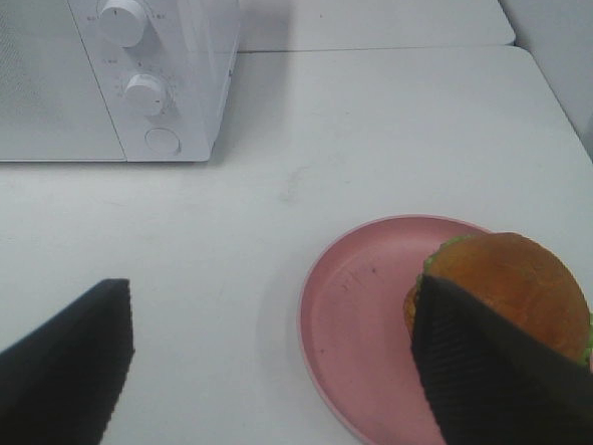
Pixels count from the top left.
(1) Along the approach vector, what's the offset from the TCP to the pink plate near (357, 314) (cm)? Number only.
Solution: 24.7
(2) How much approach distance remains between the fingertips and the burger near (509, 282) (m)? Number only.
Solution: 0.166
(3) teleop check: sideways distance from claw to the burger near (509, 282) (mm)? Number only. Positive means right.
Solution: 150
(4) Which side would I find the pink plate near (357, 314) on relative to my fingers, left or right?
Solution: right
